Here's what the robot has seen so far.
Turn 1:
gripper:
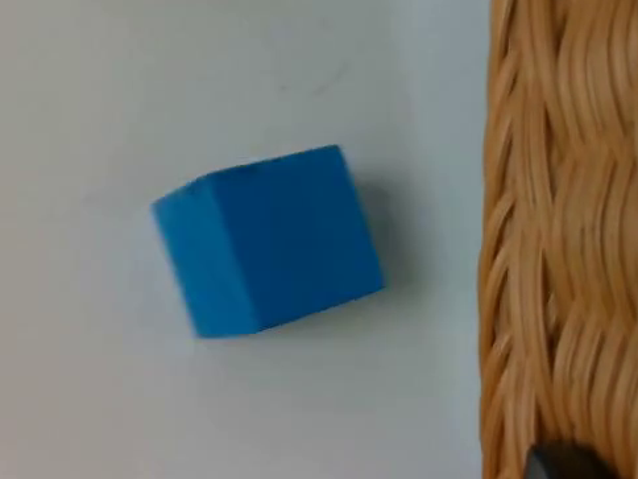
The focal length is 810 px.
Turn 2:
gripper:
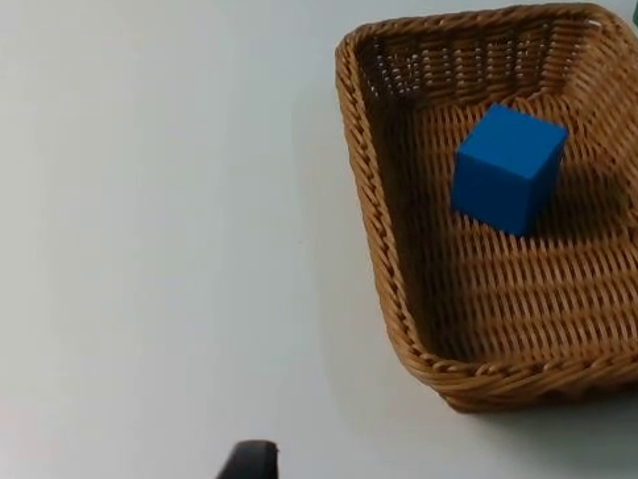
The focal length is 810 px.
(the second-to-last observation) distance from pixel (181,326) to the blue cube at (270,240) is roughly 0.06 meters
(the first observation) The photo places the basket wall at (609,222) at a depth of 0.10 meters.
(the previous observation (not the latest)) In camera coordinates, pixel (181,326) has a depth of 0.29 meters.
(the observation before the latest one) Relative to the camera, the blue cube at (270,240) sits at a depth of 0.25 meters.
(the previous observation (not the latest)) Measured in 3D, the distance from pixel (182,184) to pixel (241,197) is 0.05 meters.
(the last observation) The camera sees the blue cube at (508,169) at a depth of 0.47 meters.
